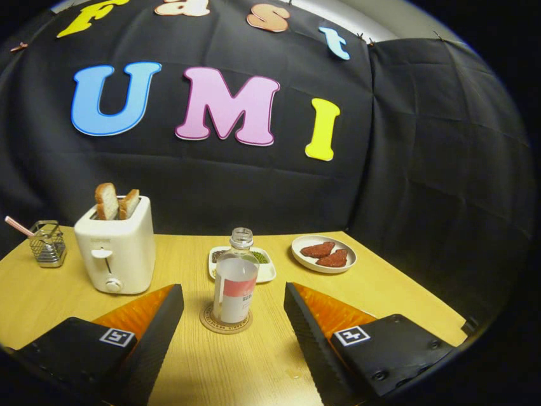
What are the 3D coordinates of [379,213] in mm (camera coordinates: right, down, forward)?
(600, 64, 1025)

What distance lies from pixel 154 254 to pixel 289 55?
954 mm

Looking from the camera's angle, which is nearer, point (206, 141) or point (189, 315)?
point (189, 315)

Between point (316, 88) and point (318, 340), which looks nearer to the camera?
point (318, 340)

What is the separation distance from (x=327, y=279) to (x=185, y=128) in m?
0.64

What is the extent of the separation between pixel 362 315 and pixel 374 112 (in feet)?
4.03

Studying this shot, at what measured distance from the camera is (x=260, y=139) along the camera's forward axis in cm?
70.1

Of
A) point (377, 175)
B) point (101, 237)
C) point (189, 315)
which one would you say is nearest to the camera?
point (101, 237)

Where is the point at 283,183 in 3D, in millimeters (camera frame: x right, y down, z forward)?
(50, -85, 802)

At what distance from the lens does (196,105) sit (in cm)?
56.0

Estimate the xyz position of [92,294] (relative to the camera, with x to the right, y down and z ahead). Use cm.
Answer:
(-31.9, 20.0, 24.1)

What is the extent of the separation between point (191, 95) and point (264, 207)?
0.53 metres

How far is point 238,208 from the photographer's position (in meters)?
0.74

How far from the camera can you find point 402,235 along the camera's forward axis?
0.92 meters

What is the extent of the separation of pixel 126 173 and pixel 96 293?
0.42 metres

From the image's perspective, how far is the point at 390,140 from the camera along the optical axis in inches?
36.96

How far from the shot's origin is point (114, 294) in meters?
0.27

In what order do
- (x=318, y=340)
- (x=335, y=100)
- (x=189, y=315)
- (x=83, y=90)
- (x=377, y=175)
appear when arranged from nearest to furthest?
(x=318, y=340) < (x=189, y=315) < (x=83, y=90) < (x=335, y=100) < (x=377, y=175)

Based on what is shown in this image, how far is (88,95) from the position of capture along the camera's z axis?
0.37 meters

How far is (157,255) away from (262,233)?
45.1cm

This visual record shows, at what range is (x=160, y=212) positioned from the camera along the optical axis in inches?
23.94

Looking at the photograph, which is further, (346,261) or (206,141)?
(206,141)

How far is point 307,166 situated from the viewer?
0.84 m
